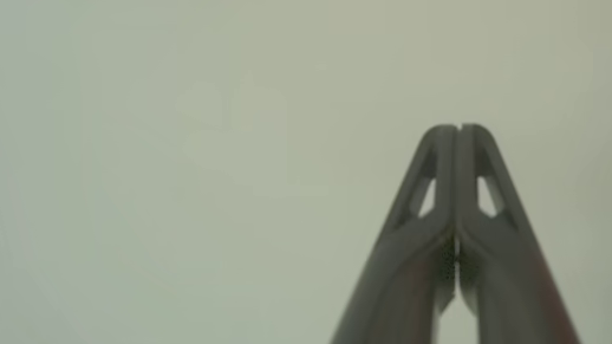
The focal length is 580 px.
Input: Which has the larger depth value, point (x=305, y=196) or point (x=510, y=62)?
Output: point (x=305, y=196)
Input: Tell me which of point (x=466, y=41) and point (x=600, y=280) sits nearer to the lens.
Output: point (x=466, y=41)
Input: Point (x=243, y=131) is less than 1700 millimetres from camera, true?
Output: yes
Input: Give the depth of point (x=6, y=232) relative to the camera.
Output: 826 millimetres
Input: If you measured straight from point (x=243, y=131) to point (x=305, y=196) with a ruler, what would you get?
Output: 102 millimetres
Input: At what distance from the camera does point (x=344, y=23) appear?
Output: 587 millimetres
